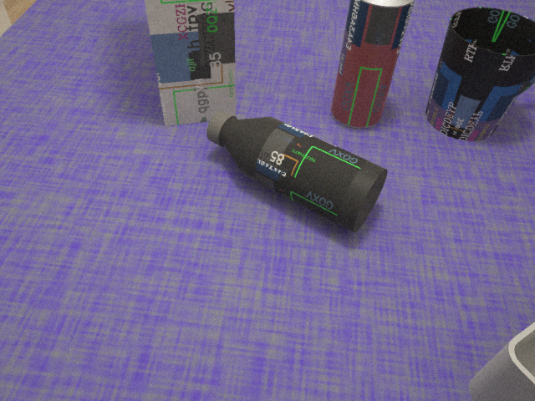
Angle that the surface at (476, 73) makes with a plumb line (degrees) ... 4
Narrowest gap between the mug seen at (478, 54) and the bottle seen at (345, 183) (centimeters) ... 13
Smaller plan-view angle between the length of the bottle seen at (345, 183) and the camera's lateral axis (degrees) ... 34
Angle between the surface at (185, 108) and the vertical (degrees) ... 0
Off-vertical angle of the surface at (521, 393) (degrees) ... 0
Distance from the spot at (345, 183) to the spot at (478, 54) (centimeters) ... 17
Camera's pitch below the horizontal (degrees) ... 48
